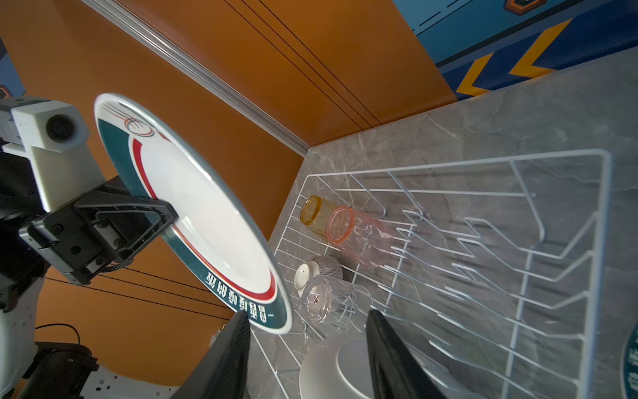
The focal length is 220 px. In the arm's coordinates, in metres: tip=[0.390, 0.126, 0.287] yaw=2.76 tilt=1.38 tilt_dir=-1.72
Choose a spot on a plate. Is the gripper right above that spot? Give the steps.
Plate: pixel (216, 238)
Going straight down, the gripper lands at: (515, 386)
Gap right in the image ≈ -0.088 m
Gap up in the image ≈ 0.075 m
Image right, in the arm's axes = (cos(yaw), sin(yaw)) = (cos(2.76), sin(2.76)) = (-0.928, 0.372)
Image up, in the arm's axes = (-sin(yaw), cos(yaw)) = (-0.372, -0.928)
Move = gap right · image right + gap up · image up = -0.088 · (-0.928, 0.372) + 0.075 · (-0.372, -0.928) = (0.054, -0.102) m
Target = tip + move = (0.390, 0.126) + (0.054, -0.102) = (0.444, 0.024) m
Distance to move = √(0.054² + (-0.102)²) = 0.115 m
Lined up (within 0.02 m)? 0.115 ≥ 0.02, so no
